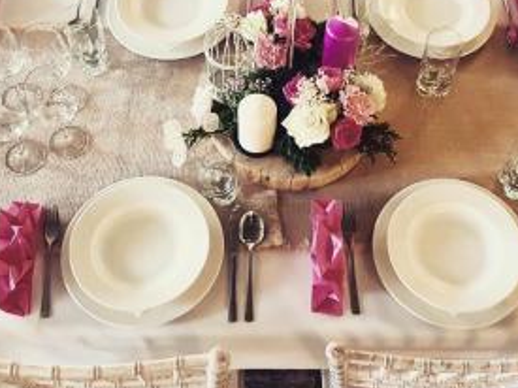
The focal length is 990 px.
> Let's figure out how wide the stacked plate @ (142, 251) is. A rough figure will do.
Roughly 0.3 metres.
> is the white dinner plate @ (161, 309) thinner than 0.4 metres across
Yes.
